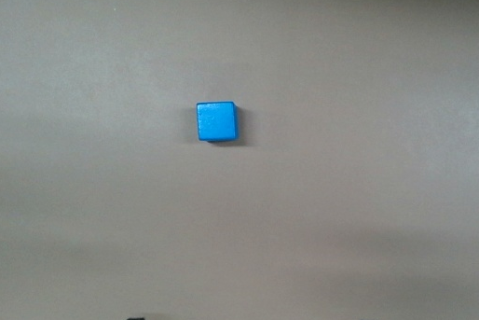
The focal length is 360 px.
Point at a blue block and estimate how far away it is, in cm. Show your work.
Location: (216, 117)
Opposite edges: (216, 101), (218, 140)
Size in the image = √((218 - 216)² + (140 - 101)²) = 39 px
Actual size ≈ 5.0 cm
Depth = focal length × actual size / size in the image = 360 × 5.0 / 39 = 46.2 cm
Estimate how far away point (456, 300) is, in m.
0.584
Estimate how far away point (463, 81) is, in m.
0.530
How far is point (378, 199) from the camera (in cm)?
55.3
